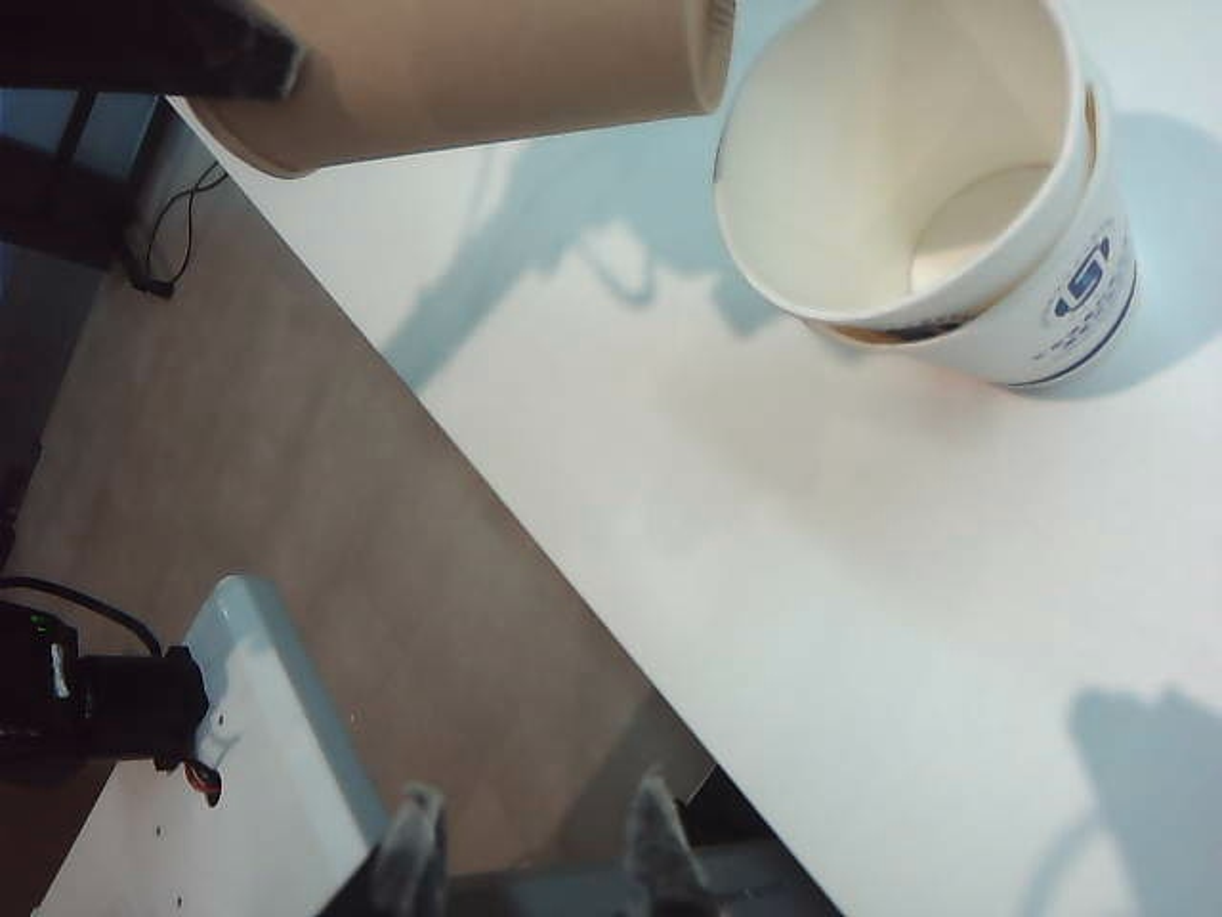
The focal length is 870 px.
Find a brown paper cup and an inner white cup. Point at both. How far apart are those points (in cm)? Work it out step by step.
Brown paper cup: at (401, 77), depth: about 15.4 cm
Inner white cup: at (905, 151), depth: about 20.7 cm
Offset across the image: about 10.6 cm
Depth offset = 20.7 - 15.4 = 5.3 cm
Distance = sqrt(offset across the image^2 + depth offset^2) = sqrt(10.6^2 + 5.3^2) = 11.9 cm
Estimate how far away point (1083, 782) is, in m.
0.226
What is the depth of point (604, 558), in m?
0.347
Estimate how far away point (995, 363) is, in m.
0.210
